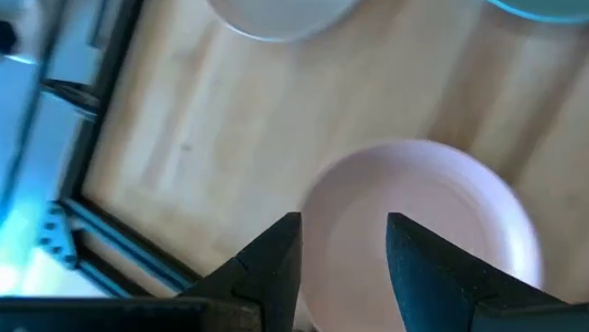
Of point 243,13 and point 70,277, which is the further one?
point 70,277

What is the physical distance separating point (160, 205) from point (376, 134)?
249 mm

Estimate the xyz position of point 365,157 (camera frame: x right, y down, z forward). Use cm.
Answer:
(6.0, -0.7, 29.6)

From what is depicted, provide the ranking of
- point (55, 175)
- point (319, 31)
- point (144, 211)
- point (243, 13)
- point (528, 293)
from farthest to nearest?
point (55, 175), point (144, 211), point (243, 13), point (319, 31), point (528, 293)

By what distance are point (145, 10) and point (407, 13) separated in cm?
28.1

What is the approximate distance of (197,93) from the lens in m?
0.381

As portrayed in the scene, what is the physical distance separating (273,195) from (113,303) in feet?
1.039

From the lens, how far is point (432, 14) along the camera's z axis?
291mm

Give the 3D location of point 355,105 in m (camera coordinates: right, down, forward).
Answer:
(0.055, -0.054, 0.319)

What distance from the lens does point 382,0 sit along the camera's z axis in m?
0.306

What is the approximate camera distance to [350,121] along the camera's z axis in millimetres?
321

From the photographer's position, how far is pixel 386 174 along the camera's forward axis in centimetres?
30.8

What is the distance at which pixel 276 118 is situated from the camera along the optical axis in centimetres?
34.8

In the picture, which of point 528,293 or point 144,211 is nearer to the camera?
point 528,293

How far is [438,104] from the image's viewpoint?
0.961 feet

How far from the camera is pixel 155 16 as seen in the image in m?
0.396

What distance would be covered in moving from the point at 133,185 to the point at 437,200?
328 mm

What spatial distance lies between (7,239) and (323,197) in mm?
455

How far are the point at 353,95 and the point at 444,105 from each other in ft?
0.259

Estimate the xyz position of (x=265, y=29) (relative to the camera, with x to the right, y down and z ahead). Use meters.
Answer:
(-0.026, -0.129, 0.340)

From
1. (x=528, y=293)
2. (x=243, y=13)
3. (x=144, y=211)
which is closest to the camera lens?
(x=528, y=293)

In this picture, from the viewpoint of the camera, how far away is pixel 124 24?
39.7 cm

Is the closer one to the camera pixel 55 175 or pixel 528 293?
pixel 528 293
